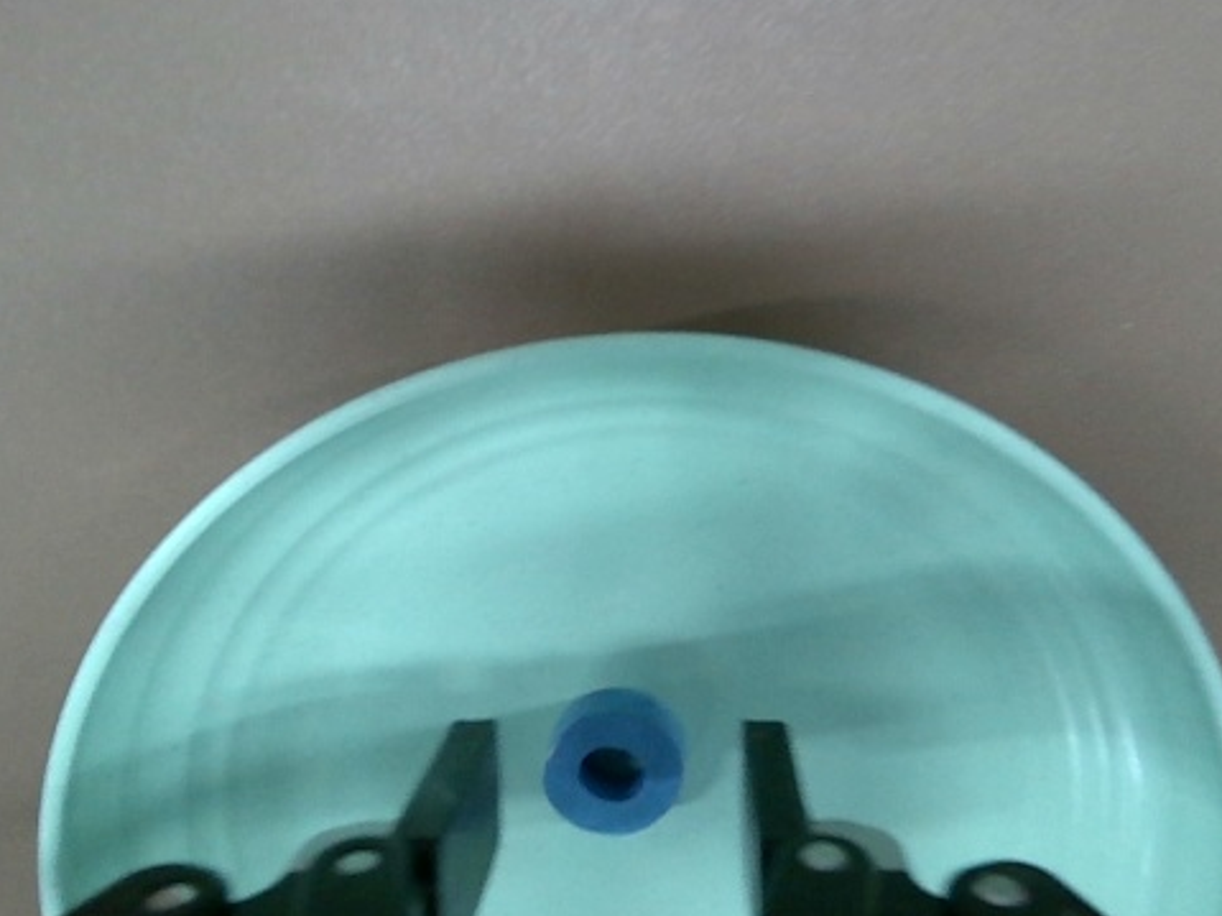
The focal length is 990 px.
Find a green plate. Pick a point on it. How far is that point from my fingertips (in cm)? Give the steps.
Where the fingertips would meet: at (616, 775), depth ≈ 16.4 cm
Green plate: at (741, 529), depth ≈ 16.4 cm
Forward = object depth - fingertip depth = 16.4 - 16.4 = 0.0 cm
Right of the fingertips ≈ 2.1 cm
Down from the fingertips ≈ -4.1 cm
Total distance = √(forward² + right² + down²) = √(0.0² + 2.1² + (-4.1)²) = 4.6 cm
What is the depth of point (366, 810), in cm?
17.5
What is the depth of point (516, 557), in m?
0.165
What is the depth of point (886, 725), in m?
0.175
